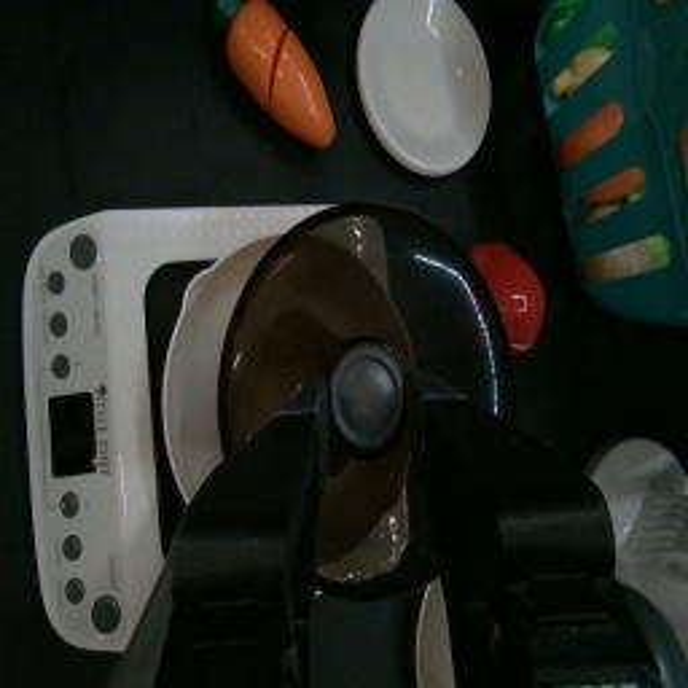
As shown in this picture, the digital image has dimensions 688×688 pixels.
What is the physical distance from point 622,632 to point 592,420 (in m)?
0.29

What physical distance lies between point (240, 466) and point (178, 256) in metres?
0.17

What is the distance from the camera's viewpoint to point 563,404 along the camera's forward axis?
312 millimetres

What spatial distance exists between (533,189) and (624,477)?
0.575 ft

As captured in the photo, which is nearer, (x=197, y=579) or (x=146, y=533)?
(x=197, y=579)

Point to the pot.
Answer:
(200, 337)

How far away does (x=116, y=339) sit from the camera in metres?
0.22

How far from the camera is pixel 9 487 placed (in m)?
0.20

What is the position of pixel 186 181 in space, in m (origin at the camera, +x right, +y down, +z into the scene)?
(-0.091, -0.069, 0.240)

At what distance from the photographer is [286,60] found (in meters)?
0.23

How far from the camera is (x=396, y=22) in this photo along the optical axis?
0.28 meters

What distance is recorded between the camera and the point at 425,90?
28.1cm

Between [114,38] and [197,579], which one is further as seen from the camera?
[114,38]

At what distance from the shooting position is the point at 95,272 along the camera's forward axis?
0.712 feet

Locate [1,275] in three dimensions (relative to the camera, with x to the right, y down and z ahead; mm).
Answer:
(-172, -25, 209)

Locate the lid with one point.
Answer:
[337,377]

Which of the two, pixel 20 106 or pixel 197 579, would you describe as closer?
pixel 197 579

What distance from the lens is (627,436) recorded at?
0.33m
